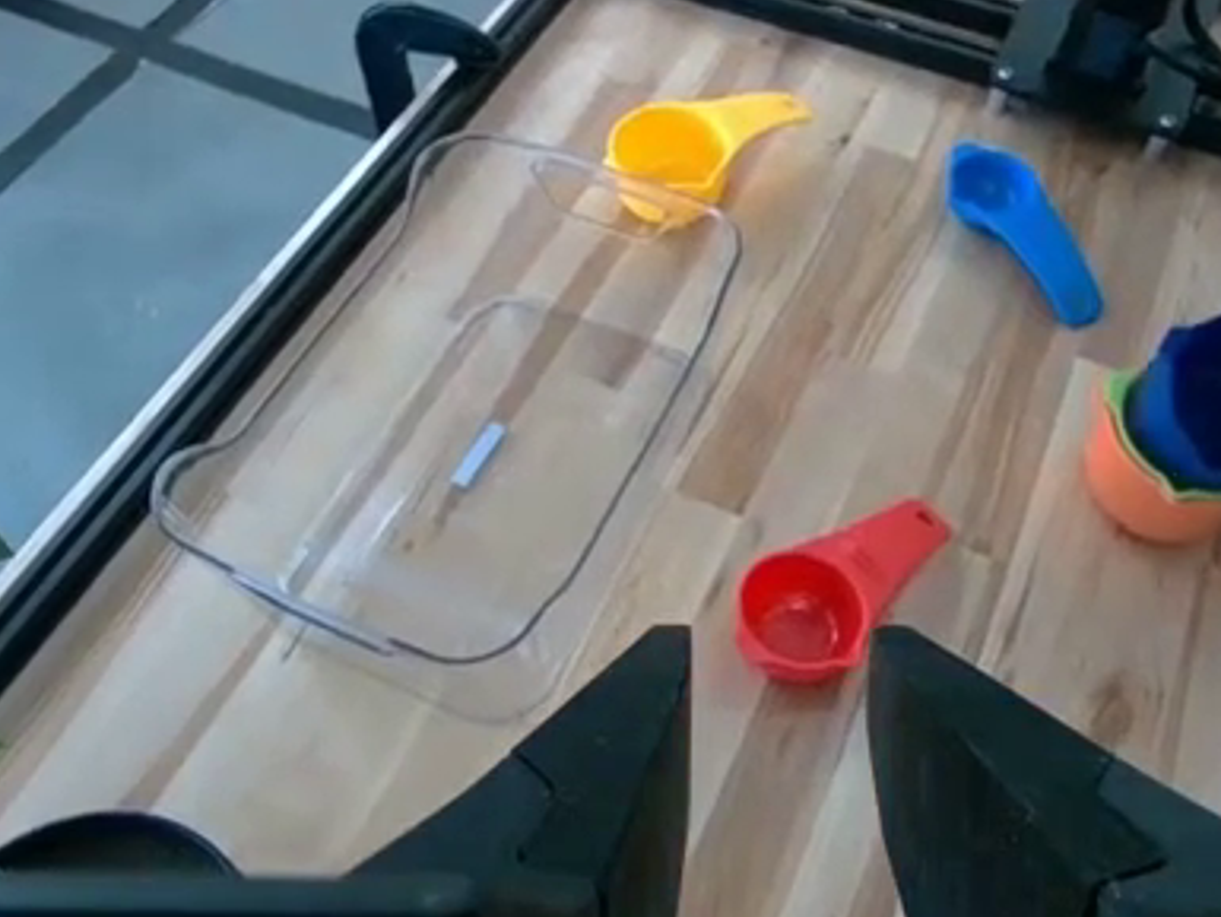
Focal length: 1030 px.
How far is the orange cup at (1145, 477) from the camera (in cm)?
52.8
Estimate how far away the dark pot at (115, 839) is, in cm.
35.0
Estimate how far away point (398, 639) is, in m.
0.49
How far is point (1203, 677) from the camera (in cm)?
48.8
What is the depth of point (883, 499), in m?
0.54
